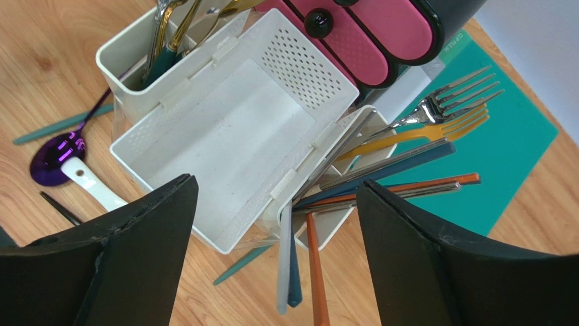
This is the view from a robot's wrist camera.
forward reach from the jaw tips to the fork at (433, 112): 0.102m
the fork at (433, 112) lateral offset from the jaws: 0.125m right
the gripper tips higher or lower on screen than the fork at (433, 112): lower
